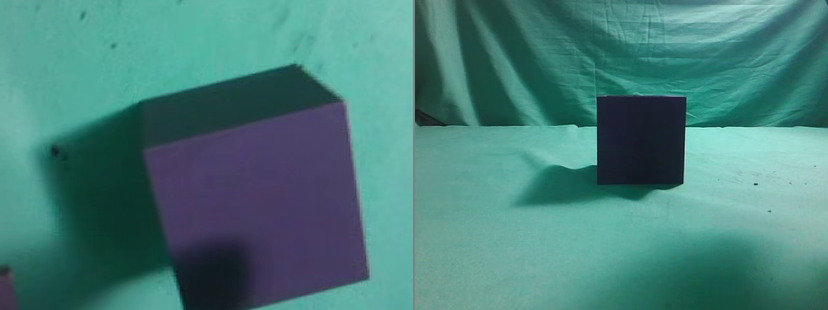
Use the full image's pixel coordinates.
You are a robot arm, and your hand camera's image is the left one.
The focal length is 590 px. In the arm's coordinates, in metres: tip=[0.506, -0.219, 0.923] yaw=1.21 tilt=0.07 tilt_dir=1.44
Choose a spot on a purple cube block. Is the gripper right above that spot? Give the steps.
Purple cube block: at (255, 210)
Where the gripper would land: (198, 161)
Gap right in the picture ≈ 0.016 m
Gap up in the picture ≈ -0.015 m
Picture right, in the arm's axes = (cos(yaw), sin(yaw)) = (cos(1.21), sin(1.21)) = (0.353, 0.936)
Picture up, in the arm's axes = (-sin(yaw), cos(yaw)) = (-0.936, 0.353)
Move = gap right * picture right + gap up * picture up = 0.016 * (0.353, 0.936) + (-0.015) * (-0.936, 0.353) = (0.020, 0.010) m
Goal = tip + move = (0.506, -0.219) + (0.020, 0.010) = (0.526, -0.209) m
Distance to move = sqrt(0.020^2 + 0.010^2) = 0.022 m
Lined up (within 0.02 m)? 0.022 >= 0.02, so no
